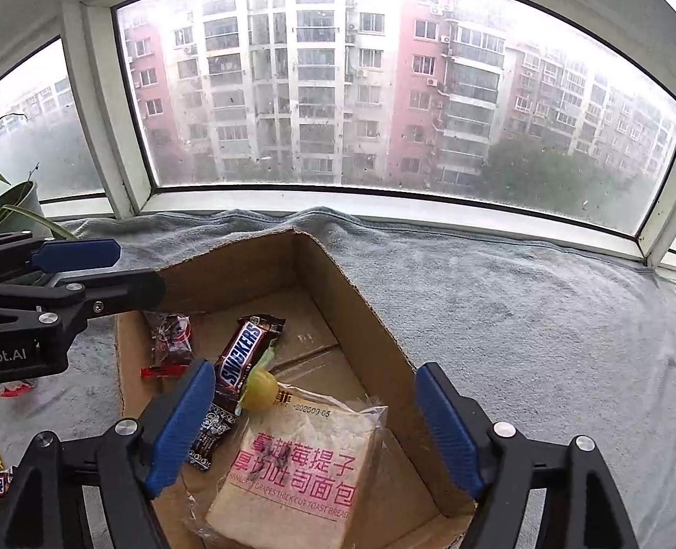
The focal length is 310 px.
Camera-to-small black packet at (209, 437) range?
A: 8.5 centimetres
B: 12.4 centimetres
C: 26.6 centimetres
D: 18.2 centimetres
D: 18.2 centimetres

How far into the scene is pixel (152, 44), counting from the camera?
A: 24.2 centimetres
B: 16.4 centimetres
A: 24.2 centimetres

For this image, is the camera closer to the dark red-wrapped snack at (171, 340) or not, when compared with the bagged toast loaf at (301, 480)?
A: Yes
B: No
B: No

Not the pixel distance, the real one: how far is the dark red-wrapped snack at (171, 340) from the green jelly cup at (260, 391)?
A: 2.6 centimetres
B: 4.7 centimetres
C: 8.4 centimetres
C: 8.4 centimetres

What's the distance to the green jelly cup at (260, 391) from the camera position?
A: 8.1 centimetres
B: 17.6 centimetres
B: 17.6 centimetres

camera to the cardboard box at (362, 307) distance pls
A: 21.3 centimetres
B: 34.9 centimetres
A: 21.3 centimetres

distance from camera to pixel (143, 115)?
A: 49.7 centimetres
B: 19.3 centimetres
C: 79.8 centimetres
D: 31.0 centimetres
D: 31.0 centimetres

